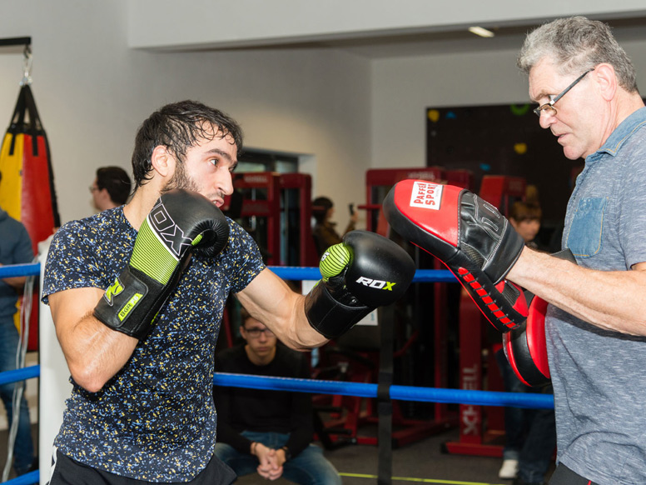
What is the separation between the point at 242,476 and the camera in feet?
9.48

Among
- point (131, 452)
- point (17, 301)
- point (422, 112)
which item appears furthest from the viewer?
point (422, 112)

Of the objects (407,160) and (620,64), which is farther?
(407,160)

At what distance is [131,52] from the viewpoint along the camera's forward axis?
5.81 m

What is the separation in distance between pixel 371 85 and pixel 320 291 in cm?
816

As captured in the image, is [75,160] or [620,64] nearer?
[620,64]

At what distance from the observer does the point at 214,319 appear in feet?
5.20

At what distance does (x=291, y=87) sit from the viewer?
26.2 ft

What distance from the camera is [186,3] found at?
563cm

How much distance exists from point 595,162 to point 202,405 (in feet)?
2.98

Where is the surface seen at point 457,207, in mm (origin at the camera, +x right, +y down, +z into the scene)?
(223, -59, 1281)

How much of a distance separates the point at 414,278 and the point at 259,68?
18.1ft

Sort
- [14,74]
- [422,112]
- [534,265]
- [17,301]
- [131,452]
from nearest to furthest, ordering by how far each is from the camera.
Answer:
1. [534,265]
2. [131,452]
3. [17,301]
4. [14,74]
5. [422,112]

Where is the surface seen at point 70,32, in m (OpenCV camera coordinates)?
(-1.71, -1.43, 5.24)

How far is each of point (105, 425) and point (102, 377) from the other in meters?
0.20

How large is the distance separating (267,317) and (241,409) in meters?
1.48

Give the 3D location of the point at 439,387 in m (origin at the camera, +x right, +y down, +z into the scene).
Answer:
(0.71, 0.87, 4.65)

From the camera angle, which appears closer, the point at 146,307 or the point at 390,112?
the point at 146,307

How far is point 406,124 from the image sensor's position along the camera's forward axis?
9.32 m

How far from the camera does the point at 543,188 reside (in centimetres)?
866

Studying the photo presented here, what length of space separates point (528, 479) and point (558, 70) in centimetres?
269

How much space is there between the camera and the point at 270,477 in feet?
8.99

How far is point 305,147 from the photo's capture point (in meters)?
8.27
